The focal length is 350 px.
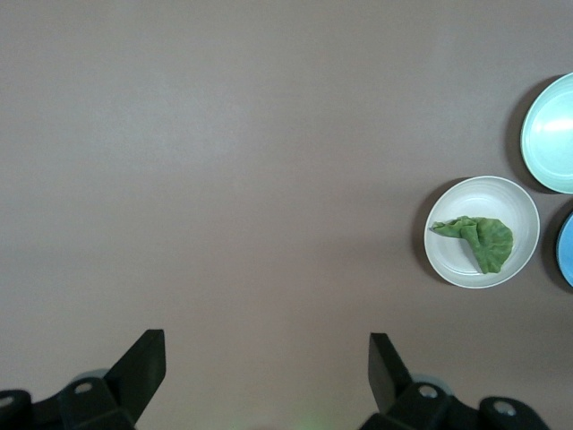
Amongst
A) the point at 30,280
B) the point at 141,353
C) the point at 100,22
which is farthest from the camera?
the point at 30,280

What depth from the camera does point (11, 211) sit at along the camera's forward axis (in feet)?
2.011

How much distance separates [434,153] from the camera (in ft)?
1.934

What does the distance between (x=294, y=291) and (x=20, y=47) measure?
0.614 metres

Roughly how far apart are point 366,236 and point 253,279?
0.712 ft

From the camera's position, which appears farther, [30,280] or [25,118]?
[30,280]

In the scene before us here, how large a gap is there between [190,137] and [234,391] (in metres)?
0.488

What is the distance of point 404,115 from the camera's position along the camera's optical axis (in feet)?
1.896

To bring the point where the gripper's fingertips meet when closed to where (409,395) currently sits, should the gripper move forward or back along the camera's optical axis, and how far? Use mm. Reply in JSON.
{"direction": "back", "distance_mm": 60}

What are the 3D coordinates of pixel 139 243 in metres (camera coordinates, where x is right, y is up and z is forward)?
(-0.270, -0.044, 0.622)

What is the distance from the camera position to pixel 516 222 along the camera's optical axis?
23.59 inches

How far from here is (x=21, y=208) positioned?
24.08 inches

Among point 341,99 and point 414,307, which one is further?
point 414,307

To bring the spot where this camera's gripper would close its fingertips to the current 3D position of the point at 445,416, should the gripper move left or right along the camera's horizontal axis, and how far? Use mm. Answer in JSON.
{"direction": "right", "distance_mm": 54}

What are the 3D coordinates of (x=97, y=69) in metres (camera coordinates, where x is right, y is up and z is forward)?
(-0.317, 0.247, 0.568)

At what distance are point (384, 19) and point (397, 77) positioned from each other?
0.302 feet

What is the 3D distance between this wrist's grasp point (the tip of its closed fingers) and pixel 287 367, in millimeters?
549

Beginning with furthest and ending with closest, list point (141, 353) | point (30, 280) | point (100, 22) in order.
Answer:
point (30, 280) > point (100, 22) > point (141, 353)

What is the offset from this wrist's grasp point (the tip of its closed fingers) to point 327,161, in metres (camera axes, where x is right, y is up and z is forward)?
(0.075, 0.160, 0.429)

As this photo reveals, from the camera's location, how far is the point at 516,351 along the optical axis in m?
0.655

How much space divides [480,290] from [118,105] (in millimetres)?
717

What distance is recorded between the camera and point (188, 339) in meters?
0.656

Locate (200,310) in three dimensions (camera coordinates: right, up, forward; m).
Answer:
(-0.166, -0.170, 0.645)

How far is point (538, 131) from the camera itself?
571 millimetres

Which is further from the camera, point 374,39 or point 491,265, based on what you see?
point 491,265

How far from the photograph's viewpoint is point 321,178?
0.599 meters

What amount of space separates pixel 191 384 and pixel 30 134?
1.762 feet
